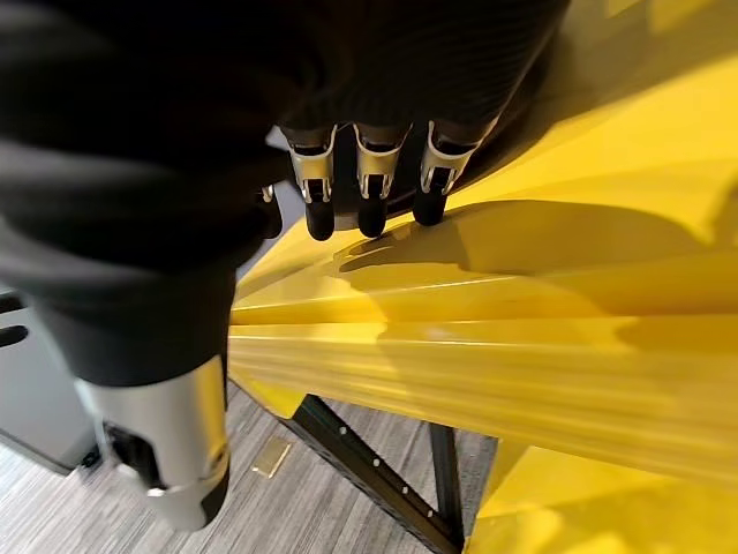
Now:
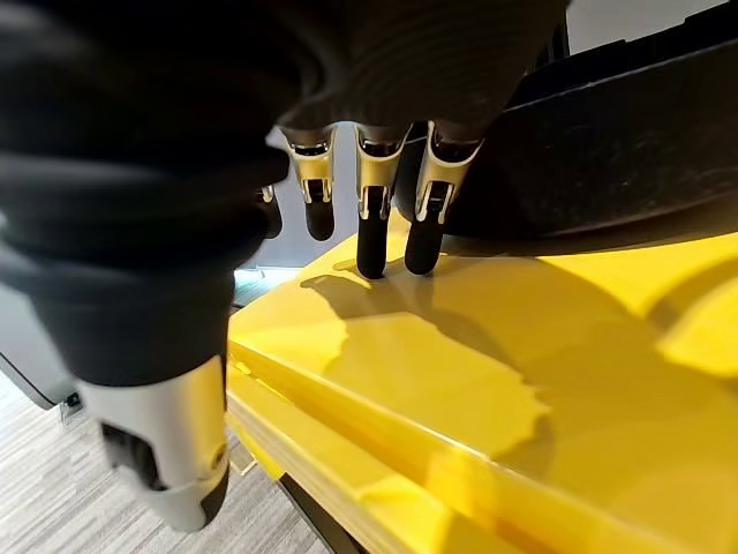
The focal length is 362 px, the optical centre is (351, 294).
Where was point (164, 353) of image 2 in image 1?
on the gripper
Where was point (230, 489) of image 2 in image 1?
[262, 493]
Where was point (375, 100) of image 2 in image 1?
on the gripper
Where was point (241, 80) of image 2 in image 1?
on the gripper
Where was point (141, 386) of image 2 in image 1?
on the gripper
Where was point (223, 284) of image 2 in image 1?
on the gripper
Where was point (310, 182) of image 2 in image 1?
on the gripper
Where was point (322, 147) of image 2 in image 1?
on the gripper
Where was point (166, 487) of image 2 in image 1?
on the gripper
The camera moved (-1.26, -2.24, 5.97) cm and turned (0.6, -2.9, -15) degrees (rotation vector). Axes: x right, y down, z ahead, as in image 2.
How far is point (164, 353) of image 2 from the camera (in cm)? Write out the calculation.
Same point in image 1: it moves with the camera, so can't triangulate
Depth by eye ≈ 5.8 cm
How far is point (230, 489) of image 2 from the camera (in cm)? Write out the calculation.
Same point in image 1: (262, 493)
Lens distortion: small
With the camera's turn undone = (262, 493) rotated by (-0.6, 2.9, 15) degrees = (232, 468)
Parallax in y = 468 - 489 = -21 px
Pixels from centre = 468 - 294 = 174 px
Depth = (focal length · move down - pixels from centre · move ahead) / parallax = (362 · (-2.24) - 174 · 5.97) / (-21) = (-810.88 - 1038.78) / (-21) = -1849.66 / (-21) = 88.1 cm
